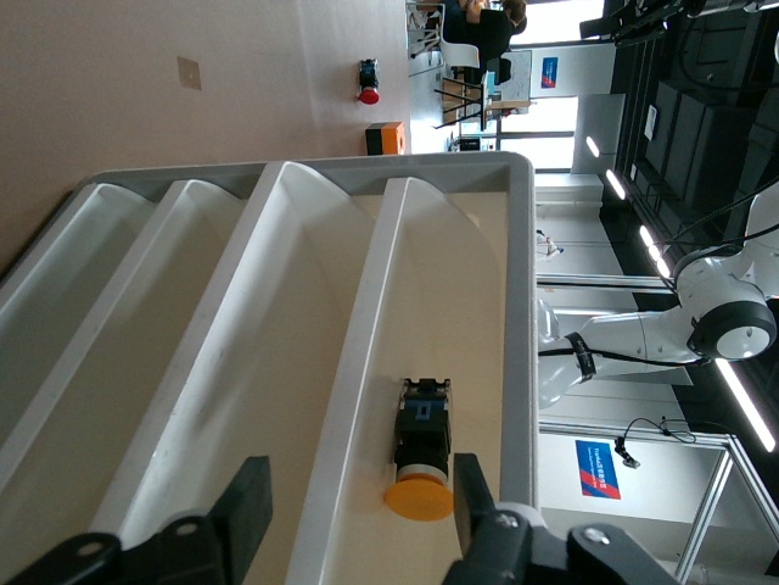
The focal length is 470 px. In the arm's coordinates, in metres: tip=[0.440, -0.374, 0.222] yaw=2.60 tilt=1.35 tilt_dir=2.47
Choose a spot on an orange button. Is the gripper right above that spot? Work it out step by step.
Orange button: pixel (420, 458)
Where the gripper would land: (342, 473)
Offset right in the image ≈ 0.057 m
Offset up in the image ≈ -0.027 m (measured parallel to the ground, though from here the point appears above the landing spot)
Image right, in the arm's axes = (cos(yaw), sin(yaw)) = (cos(2.60), sin(2.60)) = (-0.857, 0.516)
Image up, in the arm's axes = (-sin(yaw), cos(yaw)) = (-0.516, -0.857)
Move = offset right · image right + offset up · image up = 0.057 · (-0.857, 0.516) + (-0.027) · (-0.516, -0.857) = (-0.035, 0.053) m
New position = tip + move = (0.440, -0.374) + (-0.035, 0.053) = (0.405, -0.321) m
Length of the move = √((-0.035)² + 0.053²) = 0.064 m
Lined up (within 0.02 m)? 0.064 ≥ 0.02, so no
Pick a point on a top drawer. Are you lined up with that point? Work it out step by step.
Top drawer: pixel (365, 402)
Where the gripper would land: (342, 473)
Offset right in the image ≈ 0.028 m
Offset up in the image ≈ 0.015 m
Image right, in the arm's axes = (cos(yaw), sin(yaw)) = (cos(2.60), sin(2.60)) = (-0.857, 0.516)
Image up, in the arm's axes = (-sin(yaw), cos(yaw)) = (-0.516, -0.857)
Move = offset right · image right + offset up · image up = 0.028 · (-0.857, 0.516) + 0.015 · (-0.516, -0.857) = (-0.032, 0.002) m
New position = tip + move = (0.440, -0.374) + (-0.032, 0.002) = (0.408, -0.372) m
Length of the move = √((-0.032)² + 0.002²) = 0.032 m
Lined up (within 0.02 m)? 0.032 ≥ 0.02, so no
